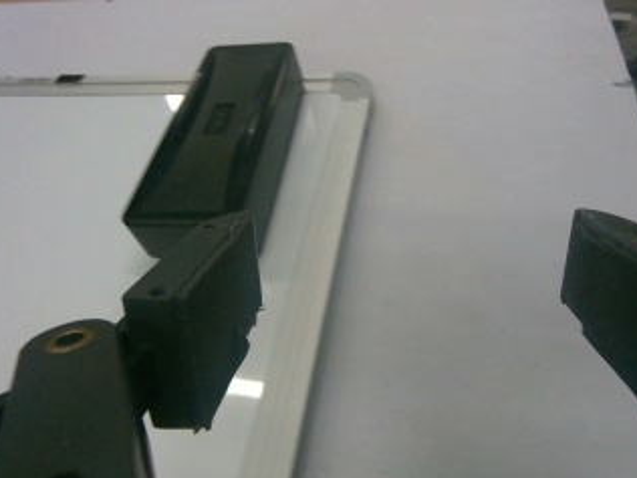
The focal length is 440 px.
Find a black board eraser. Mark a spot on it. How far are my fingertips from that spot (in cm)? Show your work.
Where the fingertips would meet: pixel (414, 275), depth ~ 11.2 cm
Black board eraser: pixel (212, 172), depth ~ 18.4 cm
Forward = object depth - fingertip depth = 18.4 - 11.2 = 7.2 cm
Right of the fingertips ~ -7.9 cm
Down from the fingertips ~ -3.8 cm
Distance = sqrt(forward**2 + right**2 + down**2) = sqrt(7.2**2 + (-7.9)**2 + (-3.8)**2) = 11.3 cm
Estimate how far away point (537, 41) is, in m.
0.283
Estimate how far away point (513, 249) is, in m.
0.189
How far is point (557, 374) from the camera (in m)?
0.156
